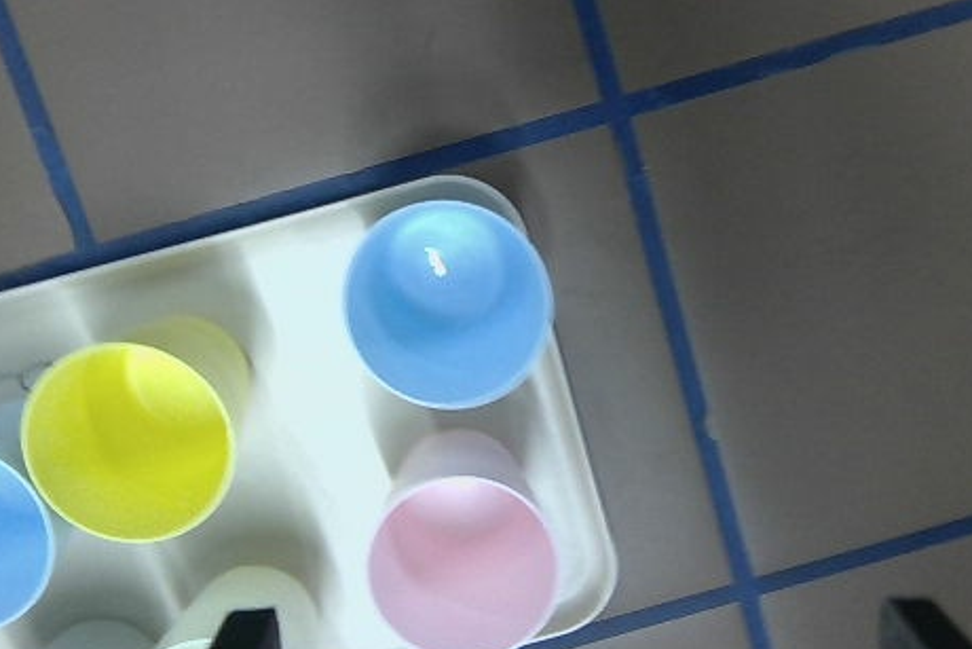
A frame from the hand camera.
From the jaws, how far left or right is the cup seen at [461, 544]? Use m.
left: 0.030

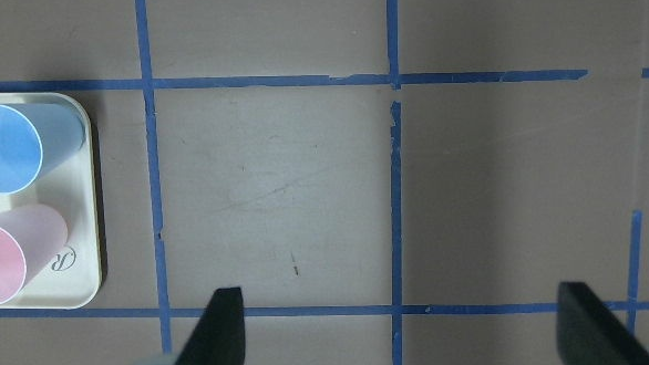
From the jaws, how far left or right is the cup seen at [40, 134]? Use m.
left: 0.277

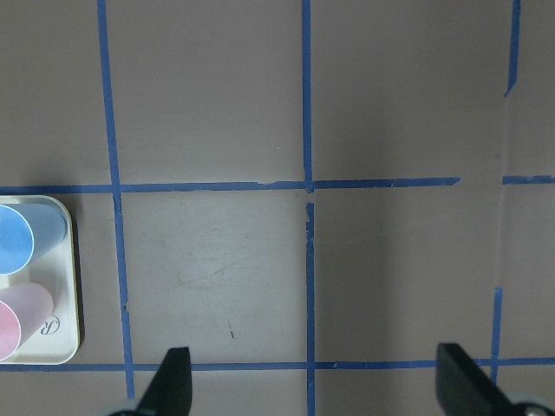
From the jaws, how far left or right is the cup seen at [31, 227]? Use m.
left: 0.277

